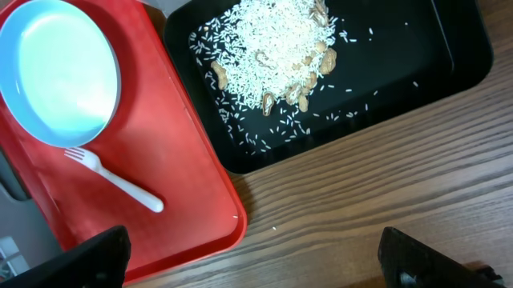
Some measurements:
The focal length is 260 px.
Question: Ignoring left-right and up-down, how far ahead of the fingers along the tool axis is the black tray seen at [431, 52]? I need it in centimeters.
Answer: 20.5 cm

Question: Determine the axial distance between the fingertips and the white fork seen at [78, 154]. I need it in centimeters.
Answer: 25.1 cm

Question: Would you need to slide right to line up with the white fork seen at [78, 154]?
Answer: no

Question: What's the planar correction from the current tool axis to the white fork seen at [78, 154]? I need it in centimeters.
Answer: left by 24.9 cm, down by 9.5 cm

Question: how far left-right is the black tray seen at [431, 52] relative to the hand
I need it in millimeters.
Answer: right by 178 mm

